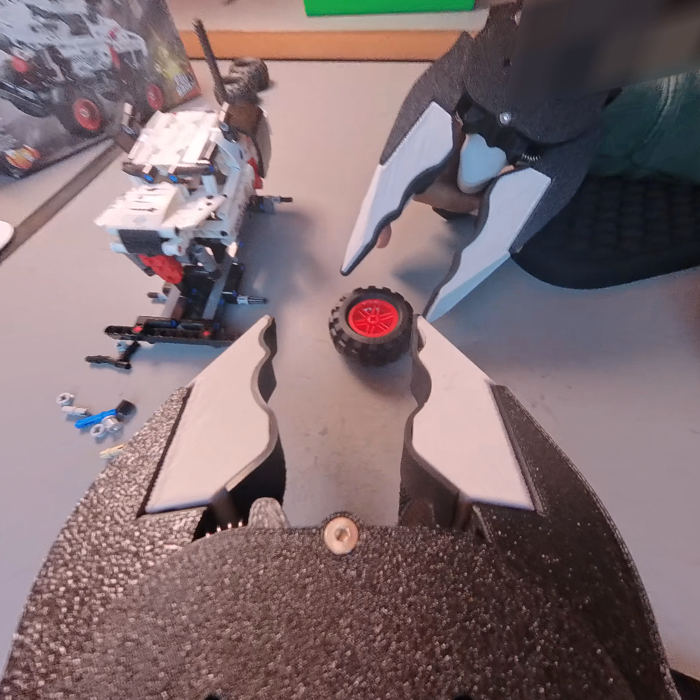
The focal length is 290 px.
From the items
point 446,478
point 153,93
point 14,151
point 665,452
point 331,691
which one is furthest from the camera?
point 153,93

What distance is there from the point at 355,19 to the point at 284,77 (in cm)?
15.2

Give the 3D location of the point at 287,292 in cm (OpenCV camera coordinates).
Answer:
(-4.9, -4.5, 23.1)

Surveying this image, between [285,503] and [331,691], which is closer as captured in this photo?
[331,691]

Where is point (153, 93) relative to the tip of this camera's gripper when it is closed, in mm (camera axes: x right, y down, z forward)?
(-258, -323, 233)

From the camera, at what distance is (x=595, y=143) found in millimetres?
148

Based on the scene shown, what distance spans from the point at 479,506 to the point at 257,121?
23.7 centimetres

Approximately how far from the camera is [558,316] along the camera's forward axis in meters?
0.207

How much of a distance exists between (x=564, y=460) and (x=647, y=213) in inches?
10.65

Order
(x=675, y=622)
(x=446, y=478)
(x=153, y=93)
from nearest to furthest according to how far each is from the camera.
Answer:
(x=446, y=478) → (x=675, y=622) → (x=153, y=93)

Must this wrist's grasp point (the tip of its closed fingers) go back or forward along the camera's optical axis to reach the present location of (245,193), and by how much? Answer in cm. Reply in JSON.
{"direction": "forward", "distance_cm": 5.6}

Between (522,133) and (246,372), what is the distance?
7.05 inches

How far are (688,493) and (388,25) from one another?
64.0cm

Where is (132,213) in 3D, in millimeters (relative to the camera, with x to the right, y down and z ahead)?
(-123, -77, 166)

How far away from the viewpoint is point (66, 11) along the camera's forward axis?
302 mm

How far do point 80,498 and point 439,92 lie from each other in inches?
11.62

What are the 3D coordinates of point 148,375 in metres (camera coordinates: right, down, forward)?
(-0.137, 0.017, 0.200)

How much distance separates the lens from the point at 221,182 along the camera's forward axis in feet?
0.661

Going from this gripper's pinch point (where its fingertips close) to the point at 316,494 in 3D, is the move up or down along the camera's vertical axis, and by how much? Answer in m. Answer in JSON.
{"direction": "down", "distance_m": 0.092}

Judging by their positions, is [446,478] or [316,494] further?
[316,494]

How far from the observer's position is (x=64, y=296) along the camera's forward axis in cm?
24.1

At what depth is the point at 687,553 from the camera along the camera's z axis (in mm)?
136

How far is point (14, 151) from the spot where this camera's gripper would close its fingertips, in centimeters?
45.2

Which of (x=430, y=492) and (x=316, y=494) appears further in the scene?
(x=316, y=494)

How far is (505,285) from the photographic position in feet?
0.733

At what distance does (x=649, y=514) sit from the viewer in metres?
0.145

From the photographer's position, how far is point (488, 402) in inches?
3.41
